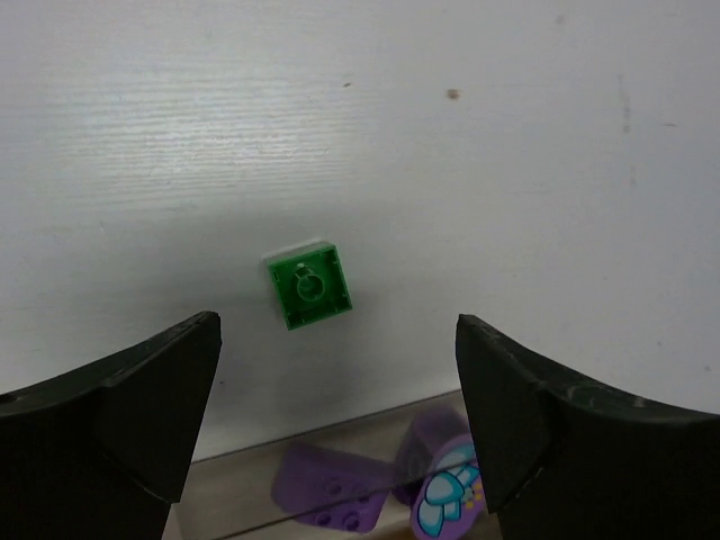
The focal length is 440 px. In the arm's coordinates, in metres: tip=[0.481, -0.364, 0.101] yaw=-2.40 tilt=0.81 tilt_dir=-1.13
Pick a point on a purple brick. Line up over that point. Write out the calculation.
Purple brick: at (335, 489)
Spot straight below the gripper: (303, 295)
Offset right in the image ≈ 0.016 m
Offset up in the image ≈ -0.102 m
Image right, in the arm's axes = (cos(yaw), sin(yaw)) = (cos(-2.40), sin(-2.40)) = (-0.737, -0.675)
Image up, in the arm's axes = (-sin(yaw), cos(yaw)) = (0.675, -0.737)
Move = offset right × image right + offset up × image up = 0.016 × (-0.737, -0.675) + (-0.102) × (0.675, -0.737) = (-0.081, 0.064) m
Target = tip + move = (0.481, -0.364) + (-0.081, 0.064) = (0.400, -0.300) m
Distance to move = √((-0.081)² + 0.064²) = 0.103 m
Lined up already (within 0.02 m)? 0.103 ≥ 0.02, so no
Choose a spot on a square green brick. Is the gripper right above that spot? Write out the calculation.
Square green brick: at (306, 275)
Spot straight below the gripper: (303, 295)
Offset right in the image ≈ 0.001 m
Offset up in the image ≈ 0.010 m
Image right, in the arm's axes = (cos(yaw), sin(yaw)) = (cos(-2.40), sin(-2.40)) = (-0.737, -0.675)
Image up, in the arm's axes = (-sin(yaw), cos(yaw)) = (0.675, -0.737)
Move = offset right × image right + offset up × image up = 0.001 × (-0.737, -0.675) + 0.010 × (0.675, -0.737) = (0.006, -0.008) m
Target = tip + move = (0.481, -0.364) + (0.006, -0.008) = (0.487, -0.372) m
Distance to move = √(0.006² + (-0.008)²) = 0.010 m
Lined up (within 0.02 m)? 0.010 < 0.02, so yes
